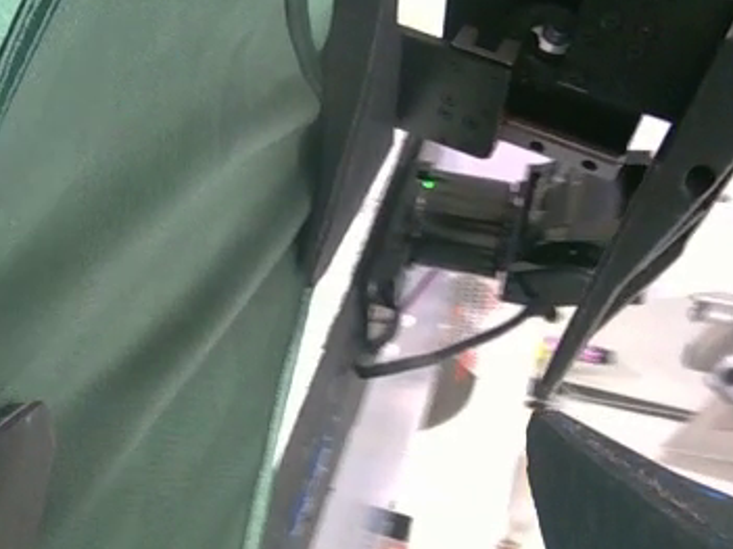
Q1. Answer this for the image: the spot at pixel column 270, row 460 closer to the camera than the spot at pixel column 222, row 362?
A) No B) Yes
A1. A

Q2. How far from the camera would you say the spot at pixel column 376, row 51 is?
A) 26 centimeters B) 54 centimeters
A2. A

Q3. depth of the spot at pixel column 145, row 376
A) 10 centimeters B) 19 centimeters
A3. B

Q4. Which has the lower depth value, the spot at pixel column 65, row 335 or the spot at pixel column 259, row 122?
A) the spot at pixel column 65, row 335 B) the spot at pixel column 259, row 122
A4. A

Q5. Distance from the spot at pixel column 222, row 362 to the spot at pixel column 65, row 335?
A) 5 centimeters B) 10 centimeters C) 40 centimeters D) 20 centimeters
A5. B

